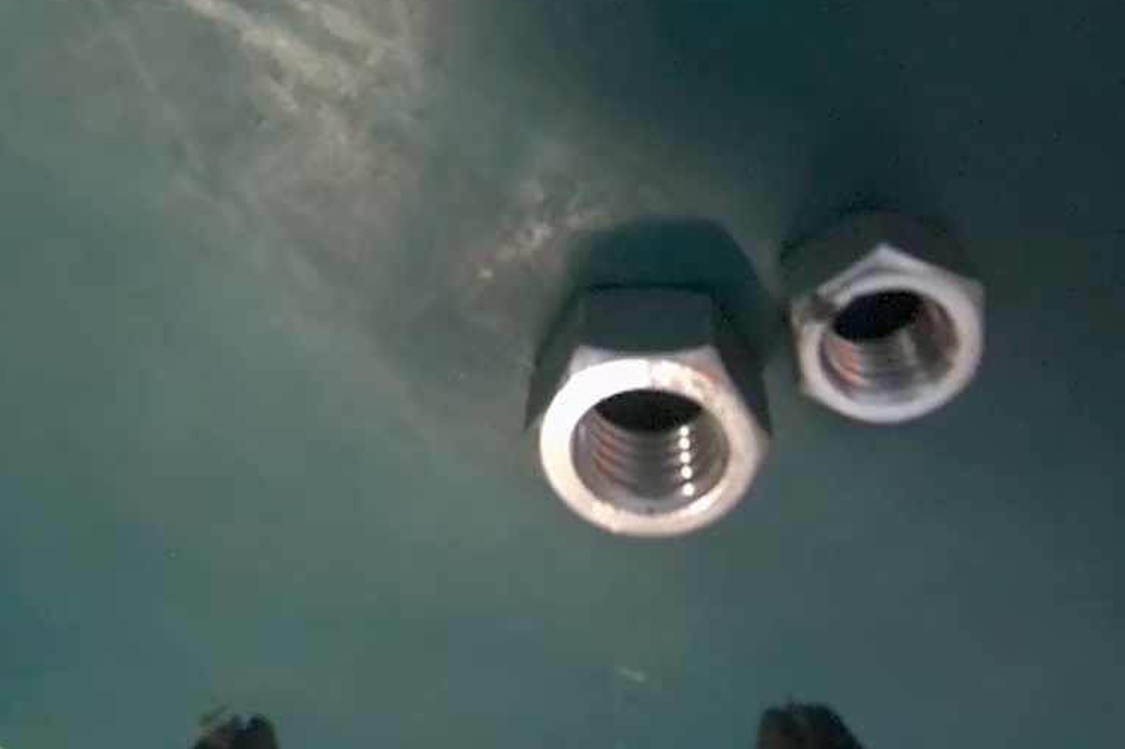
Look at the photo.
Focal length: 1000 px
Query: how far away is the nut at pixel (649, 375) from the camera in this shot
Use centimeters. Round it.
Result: I'd say 10 cm.
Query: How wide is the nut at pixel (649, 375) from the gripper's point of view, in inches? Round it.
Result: I'd say 1 in.
